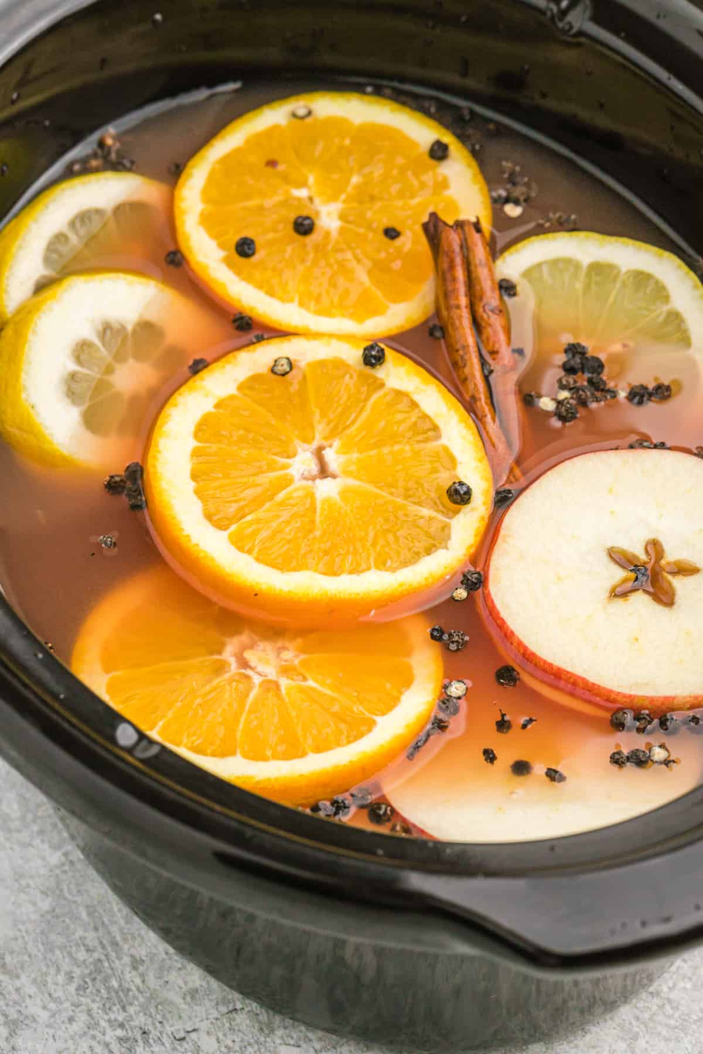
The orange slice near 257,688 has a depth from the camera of 347 millimetres.
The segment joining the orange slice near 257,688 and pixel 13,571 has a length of 61 millimetres.
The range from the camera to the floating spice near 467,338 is 392 millimetres.
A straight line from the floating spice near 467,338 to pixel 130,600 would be 99 millimetres long.
